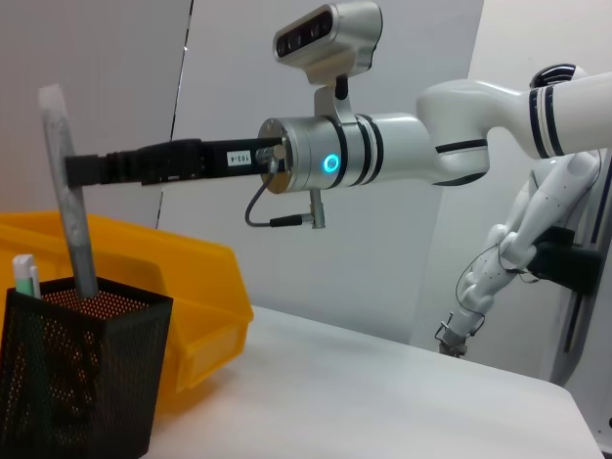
What depth would a depth sensor at the camera report for the spot at (213, 23) (millimeters)? Digits only.
=> 841
I want the one farther from the camera, the spot at (534, 238) or the pen holder.
=> spot at (534, 238)
